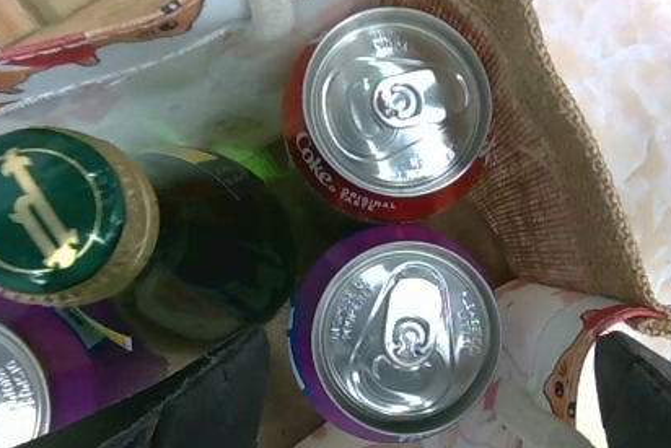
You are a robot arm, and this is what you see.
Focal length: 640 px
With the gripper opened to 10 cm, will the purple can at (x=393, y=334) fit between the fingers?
Yes

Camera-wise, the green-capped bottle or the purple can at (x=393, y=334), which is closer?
The green-capped bottle

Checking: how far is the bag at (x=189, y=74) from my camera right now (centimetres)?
Roughly 17 cm

